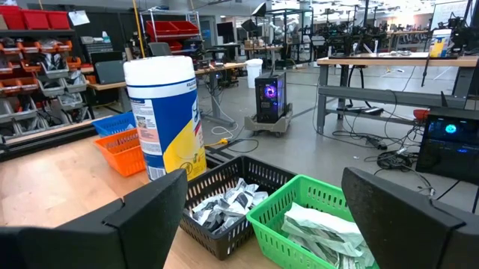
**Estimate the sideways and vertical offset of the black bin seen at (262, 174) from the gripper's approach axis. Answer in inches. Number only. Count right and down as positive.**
0.8, 5.3

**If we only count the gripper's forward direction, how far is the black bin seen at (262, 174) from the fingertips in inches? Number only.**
9.3

